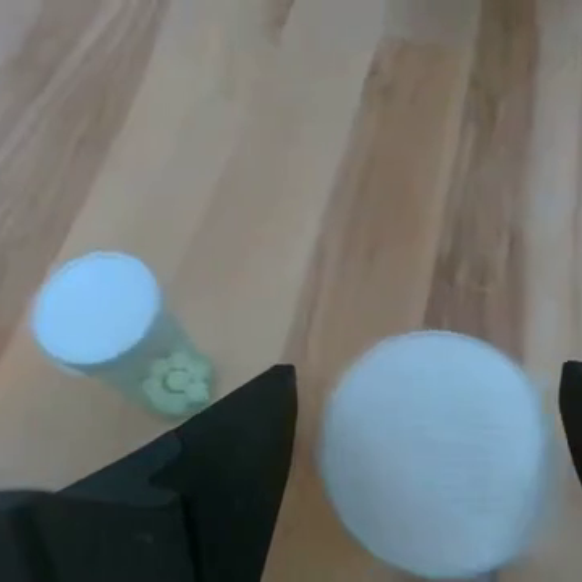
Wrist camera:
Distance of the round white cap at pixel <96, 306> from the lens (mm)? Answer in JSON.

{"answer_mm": 111}

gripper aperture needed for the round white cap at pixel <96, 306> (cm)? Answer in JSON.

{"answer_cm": 2.6}

